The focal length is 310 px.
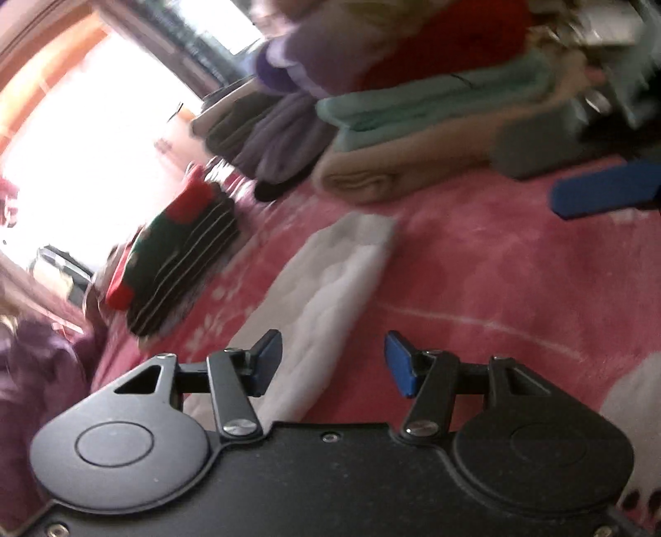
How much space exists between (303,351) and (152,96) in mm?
3619

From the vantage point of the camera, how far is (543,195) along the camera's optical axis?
15.3 cm

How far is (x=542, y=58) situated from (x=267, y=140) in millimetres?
303

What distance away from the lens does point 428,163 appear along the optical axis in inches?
8.42

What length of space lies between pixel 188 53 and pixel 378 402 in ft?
7.49

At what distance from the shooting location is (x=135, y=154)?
269.5 cm

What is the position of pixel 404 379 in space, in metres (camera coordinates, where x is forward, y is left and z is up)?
(0.101, -0.025, -0.040)

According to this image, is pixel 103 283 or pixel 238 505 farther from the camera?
pixel 103 283

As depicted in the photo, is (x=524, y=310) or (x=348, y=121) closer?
(x=524, y=310)

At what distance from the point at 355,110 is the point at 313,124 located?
0.12 m

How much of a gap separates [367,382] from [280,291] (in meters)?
0.10

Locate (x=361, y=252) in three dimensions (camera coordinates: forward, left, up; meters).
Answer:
(0.195, -0.019, 0.009)

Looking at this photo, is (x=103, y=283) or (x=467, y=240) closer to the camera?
(x=467, y=240)

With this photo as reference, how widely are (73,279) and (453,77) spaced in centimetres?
308.2

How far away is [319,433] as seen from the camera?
0.06 metres

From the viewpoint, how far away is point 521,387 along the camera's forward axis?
0.239ft

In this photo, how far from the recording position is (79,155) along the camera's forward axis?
2286mm

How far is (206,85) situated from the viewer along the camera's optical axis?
1725 millimetres

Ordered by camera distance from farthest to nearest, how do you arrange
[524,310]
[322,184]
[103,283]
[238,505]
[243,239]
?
[103,283]
[243,239]
[322,184]
[524,310]
[238,505]

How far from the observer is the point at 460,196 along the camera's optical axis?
0.652ft

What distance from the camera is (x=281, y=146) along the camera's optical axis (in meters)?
0.34

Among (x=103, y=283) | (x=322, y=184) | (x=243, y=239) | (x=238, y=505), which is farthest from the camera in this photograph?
(x=103, y=283)

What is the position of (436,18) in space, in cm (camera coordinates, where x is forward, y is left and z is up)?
(13.6, -6.4, 15.4)
